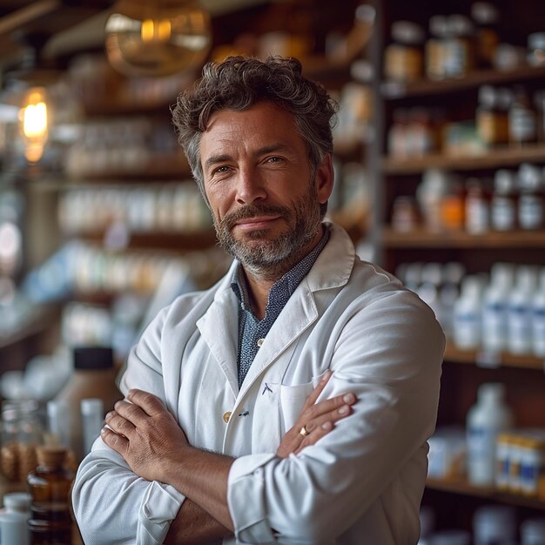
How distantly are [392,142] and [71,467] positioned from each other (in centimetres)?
204

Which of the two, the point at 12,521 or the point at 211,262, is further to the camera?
the point at 211,262

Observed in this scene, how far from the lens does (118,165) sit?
5668 mm

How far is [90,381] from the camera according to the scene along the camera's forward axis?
2.34 meters

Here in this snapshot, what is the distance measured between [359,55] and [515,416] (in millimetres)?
1798

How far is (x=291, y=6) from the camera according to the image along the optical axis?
4609mm

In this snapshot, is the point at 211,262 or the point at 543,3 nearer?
the point at 543,3

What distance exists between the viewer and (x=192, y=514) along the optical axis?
1479mm

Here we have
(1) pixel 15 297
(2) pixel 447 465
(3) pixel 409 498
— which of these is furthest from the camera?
(1) pixel 15 297

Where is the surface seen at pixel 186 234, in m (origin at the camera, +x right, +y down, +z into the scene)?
(-0.53, -0.24, 5.48)

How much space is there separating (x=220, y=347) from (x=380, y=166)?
1.99 metres

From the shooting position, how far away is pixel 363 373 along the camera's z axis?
145 cm

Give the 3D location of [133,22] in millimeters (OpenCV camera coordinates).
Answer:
(-418, -754, 2645)

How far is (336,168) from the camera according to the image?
14.3 feet

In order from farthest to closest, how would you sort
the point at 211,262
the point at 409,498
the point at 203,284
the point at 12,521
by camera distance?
the point at 211,262, the point at 203,284, the point at 12,521, the point at 409,498

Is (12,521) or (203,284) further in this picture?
(203,284)

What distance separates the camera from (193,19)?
106 inches

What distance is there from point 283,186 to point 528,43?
2182mm

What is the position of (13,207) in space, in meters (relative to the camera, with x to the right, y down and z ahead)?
(-2.18, -0.55, 7.38)

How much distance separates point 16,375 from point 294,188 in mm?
5058

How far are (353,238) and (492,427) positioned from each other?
136 centimetres

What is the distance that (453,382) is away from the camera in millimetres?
3600

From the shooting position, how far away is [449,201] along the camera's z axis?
336cm
